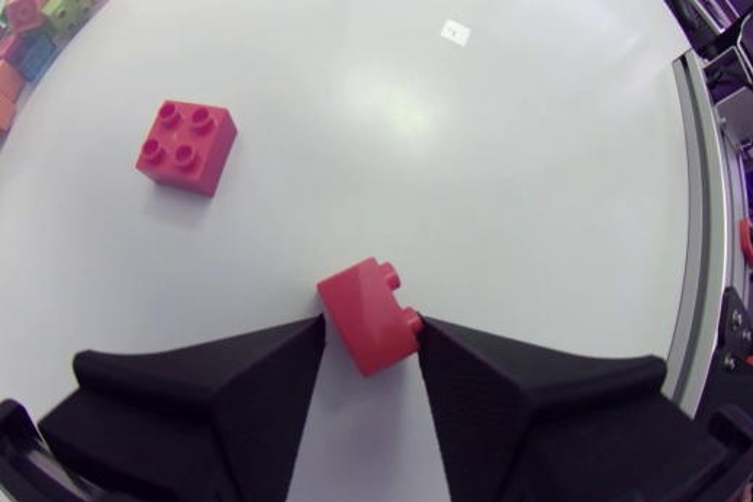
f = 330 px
Q: Is the small red brick's width under 3 cm?
[A] No
[B] Yes
A: [B]
Q: What's the real length of the small red brick, longest dimension?
[A] 1.5 cm
[B] 2.2 cm
[C] 3.2 cm
A: [C]
Q: Please tell me the depth of the small red brick as seen from the camera.
[A] 9.7 cm
[B] 4.4 cm
A: [A]
